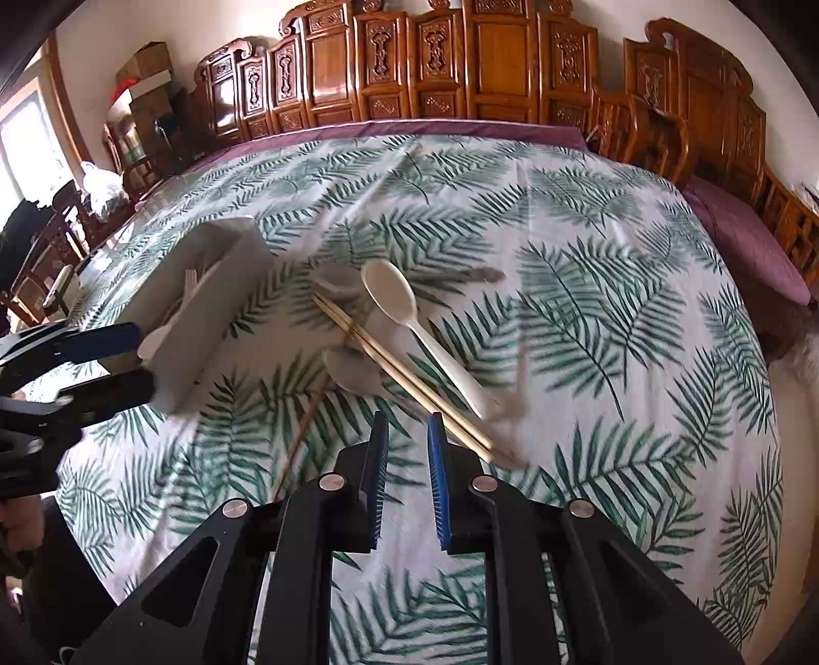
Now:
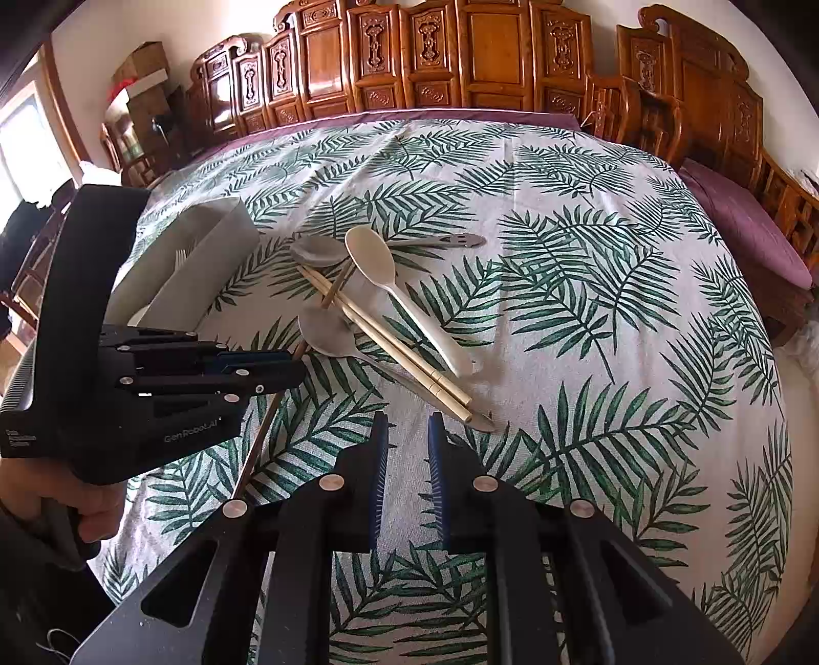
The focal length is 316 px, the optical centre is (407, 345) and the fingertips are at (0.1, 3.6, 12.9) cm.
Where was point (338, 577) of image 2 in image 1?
[373, 604]
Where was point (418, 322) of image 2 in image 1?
[441, 361]
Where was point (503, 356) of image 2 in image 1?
[524, 397]
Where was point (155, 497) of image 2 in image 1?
[178, 527]
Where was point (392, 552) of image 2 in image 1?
[423, 580]
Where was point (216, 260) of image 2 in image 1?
[231, 284]
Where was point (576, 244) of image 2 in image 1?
[589, 279]
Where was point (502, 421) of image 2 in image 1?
[523, 460]
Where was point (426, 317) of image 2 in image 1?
[448, 356]
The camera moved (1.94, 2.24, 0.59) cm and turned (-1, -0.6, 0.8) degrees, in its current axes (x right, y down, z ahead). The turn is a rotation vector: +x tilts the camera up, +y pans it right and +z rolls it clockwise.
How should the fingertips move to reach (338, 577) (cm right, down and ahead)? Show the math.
Same point in image 1: (373, 604)
Lens distortion: too large to triangulate
Depth by eye ≈ 12.6 cm
Right of the camera ≈ -3.5 cm
Down from the camera ≈ 11.8 cm
Offset = (right, down, depth) − fingertips = (-3.5, 11.8, 12.6) − (0.1, 3.6, 12.9) = (-3.6, 8.2, -0.3) cm
Would closing now pinch that exact spot? no
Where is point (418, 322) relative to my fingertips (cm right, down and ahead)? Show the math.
Same point in image 1: (441, 361)
Lens distortion: small
Corrected for the turn = (441, 361) rotated by (1, 0.6, -0.8) degrees = (445, 355)
Disparity in y = 355 − 322 = 33 px
Pixels from centre = 355 − 345 = 10 px
Depth = (focal length × move down − pixels from centre × move ahead) ÷ disparity = (316 × 2.24 − 10 × 0.59) ÷ 33 = (707.84 − 5.9) ÷ 33 = 701.94 ÷ 33 = 21.3 cm
Right of the camera = (x − centre x) × depth ÷ focal length = (418 − 407) × 21.3 ÷ 316 = 0.7 cm
Down from the camera = (y − centre y) × depth ÷ focal length = (322 − 345) × 21.3 ÷ 316 = -1.6 cm
Offset = (right, down, depth) − fingertips = (0.7, -1.6, 21.3) − (0.1, 3.6, 12.9) = (0.6, -5.2, 8.4) cm
Would closing now pinch that exact spot? no
